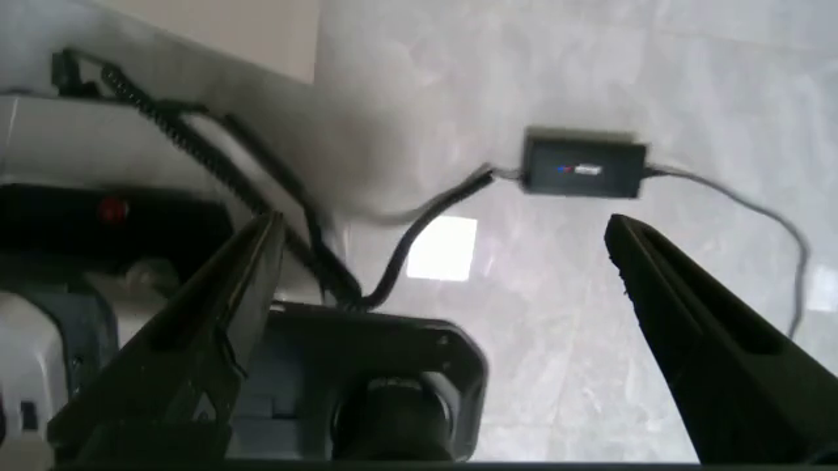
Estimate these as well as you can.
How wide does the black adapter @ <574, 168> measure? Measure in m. 0.097 metres wide.
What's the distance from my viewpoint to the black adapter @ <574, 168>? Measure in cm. Depth: 76.1 centimetres.
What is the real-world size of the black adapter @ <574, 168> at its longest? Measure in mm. It measures roughly 224 millimetres.
